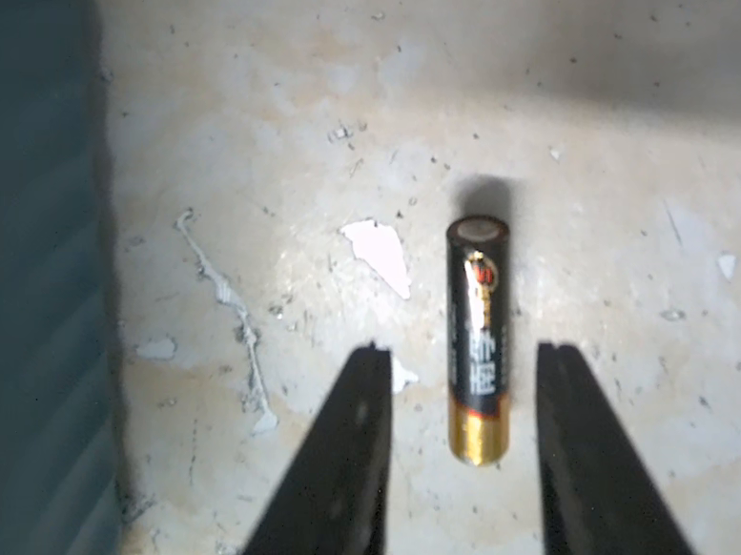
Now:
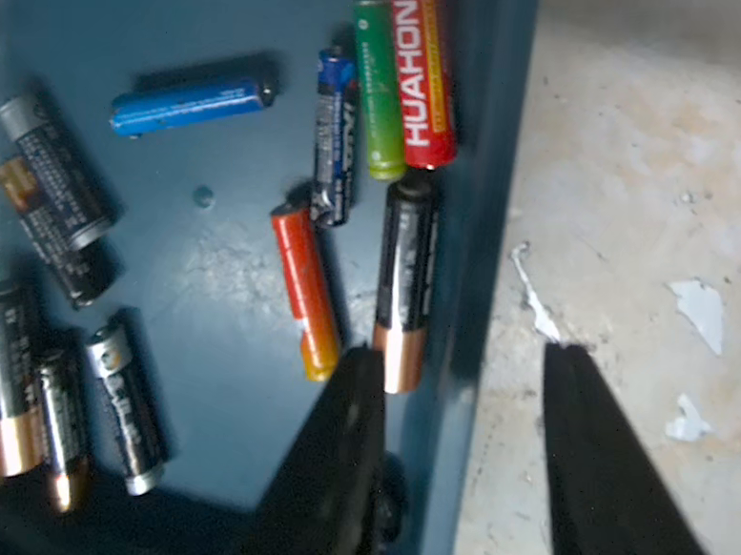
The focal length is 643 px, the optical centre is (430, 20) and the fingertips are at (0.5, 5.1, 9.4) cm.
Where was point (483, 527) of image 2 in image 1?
[208, 517]
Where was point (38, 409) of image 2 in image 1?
out of view
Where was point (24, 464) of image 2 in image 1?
out of view
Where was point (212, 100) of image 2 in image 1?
out of view
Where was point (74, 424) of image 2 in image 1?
out of view
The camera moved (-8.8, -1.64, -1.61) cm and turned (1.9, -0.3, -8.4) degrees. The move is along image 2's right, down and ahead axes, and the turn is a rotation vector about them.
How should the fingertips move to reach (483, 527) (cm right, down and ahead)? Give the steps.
In image 1: (208, 517)
Lens distortion: small
Without the rotation = (208, 517) rotated by (-1.9, 0.3, 8.4) degrees = (133, 512)
Shift in x = 133 - 483 = -350 px
Pixels from centre = 133 - 430 = -297 px
Depth = (focal length × move right - pixels from centre × move ahead) / shift = (643 × (-8.8) - (-297) × (-1.61)) / (-350) = (-5658.4 - 478.17) / (-350) = -6136.57 / (-350) = 17.5 cm
Right of the camera ≈ 1.4 cm
Down from the camera ≈ 12.9 cm
Offset = (right, down, depth) - fingertips = (1.4, 12.9, 17.5) - (0.5, 5.1, 9.4) = (0.9, 7.8, 8.1) cm
Would closing now pinch that exact spot? no
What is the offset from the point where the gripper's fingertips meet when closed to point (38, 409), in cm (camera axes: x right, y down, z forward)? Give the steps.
In image 1: out of view, so can't triangulate
Estimated depth ≈ 17.8 cm
Right of the camera ≈ -10.9 cm
Down from the camera ≈ 10.1 cm
Offset = (right, down, depth) - fingertips = (-10.9, 10.1, 17.8) - (0.5, 5.1, 9.4) = (-11.4, 5.0, 8.4) cm
Would closing now pinch that exact spot? no
